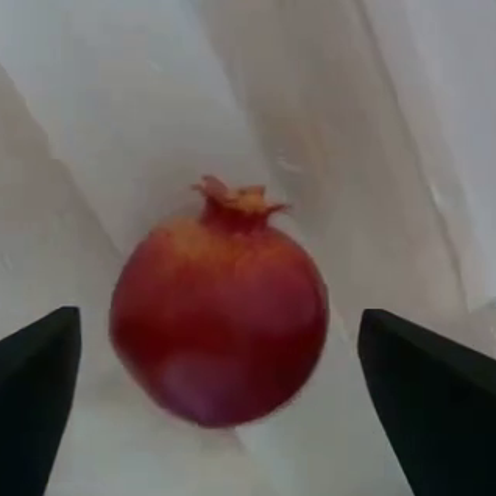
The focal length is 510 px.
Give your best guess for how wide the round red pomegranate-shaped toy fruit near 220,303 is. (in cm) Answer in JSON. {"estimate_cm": 4.5}
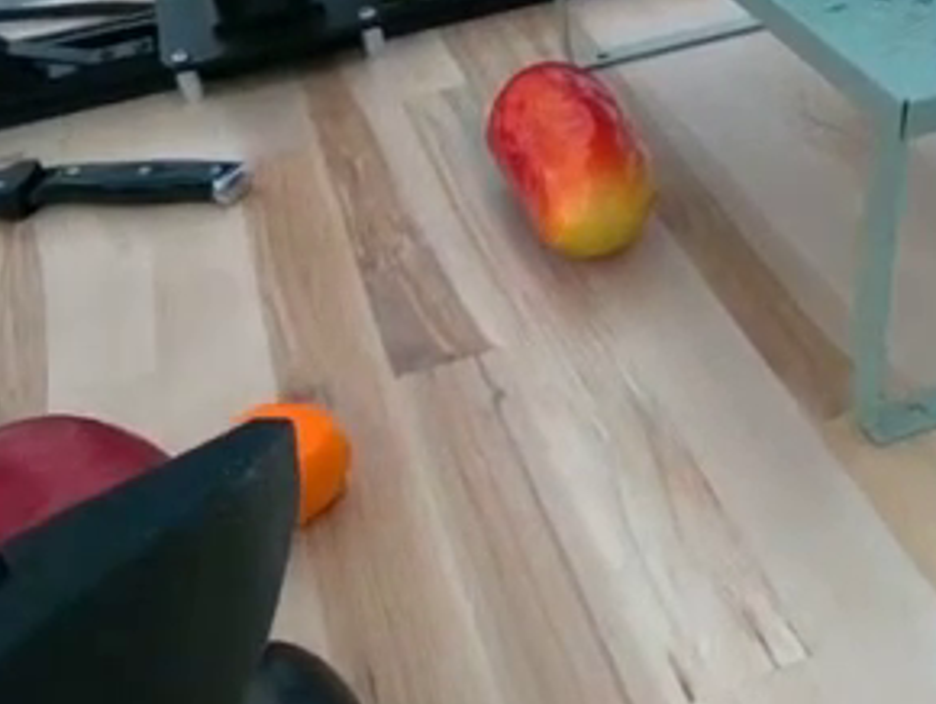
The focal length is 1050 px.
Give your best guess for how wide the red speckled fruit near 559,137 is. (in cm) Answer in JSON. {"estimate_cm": 5.6}
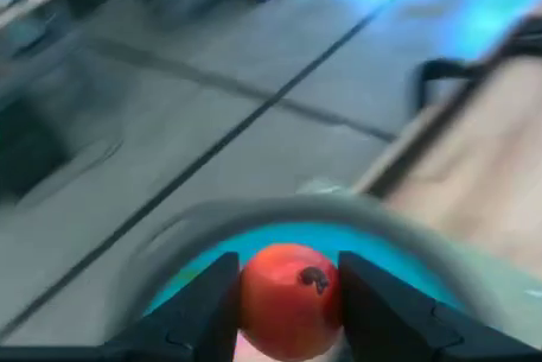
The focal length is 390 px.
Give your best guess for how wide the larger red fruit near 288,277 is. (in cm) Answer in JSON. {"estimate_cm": 2.4}
